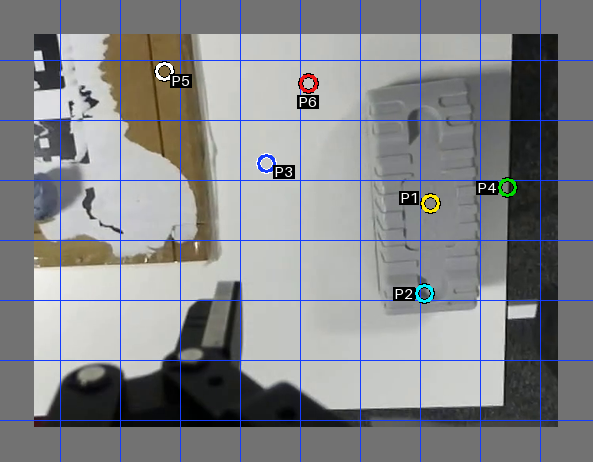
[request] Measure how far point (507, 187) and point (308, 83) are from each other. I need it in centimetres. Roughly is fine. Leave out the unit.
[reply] 14
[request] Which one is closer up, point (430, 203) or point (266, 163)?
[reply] point (430, 203)
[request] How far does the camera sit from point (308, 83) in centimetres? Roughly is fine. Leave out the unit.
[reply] 36
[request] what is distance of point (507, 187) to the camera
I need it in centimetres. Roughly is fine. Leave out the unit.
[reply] 37
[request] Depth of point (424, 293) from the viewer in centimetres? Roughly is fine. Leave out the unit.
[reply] 35
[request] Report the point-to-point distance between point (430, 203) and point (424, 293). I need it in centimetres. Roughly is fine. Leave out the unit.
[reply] 6
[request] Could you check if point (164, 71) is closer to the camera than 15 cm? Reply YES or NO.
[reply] NO
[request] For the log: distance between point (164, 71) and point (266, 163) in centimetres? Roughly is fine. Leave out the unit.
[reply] 9
